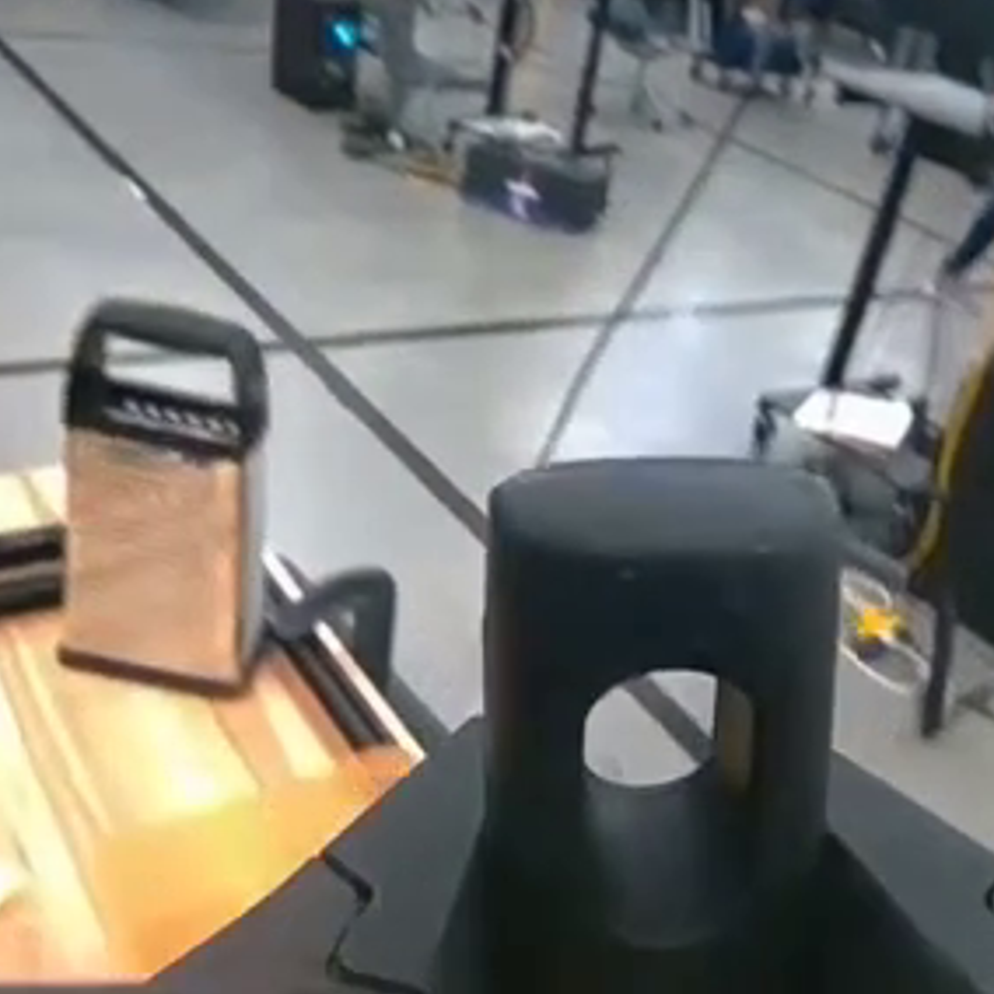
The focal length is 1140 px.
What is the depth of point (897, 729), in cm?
226.2
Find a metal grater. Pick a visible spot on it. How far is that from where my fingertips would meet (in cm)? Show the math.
Where the fingertips would meet: pixel (650, 767), depth ≈ 10.9 cm
Metal grater: pixel (166, 477), depth ≈ 68.0 cm
Ahead = object depth - fingertip depth = 68.0 - 10.9 = 57.1 cm
Right of the fingertips ≈ -23.5 cm
Down from the fingertips ≈ -7.6 cm
Distance = sqrt(ahead^2 + right^2 + down^2) = sqrt(57.1^2 + (-23.5)^2 + (-7.6)^2) = 62.2 cm
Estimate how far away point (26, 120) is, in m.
4.570
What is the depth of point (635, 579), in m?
0.073
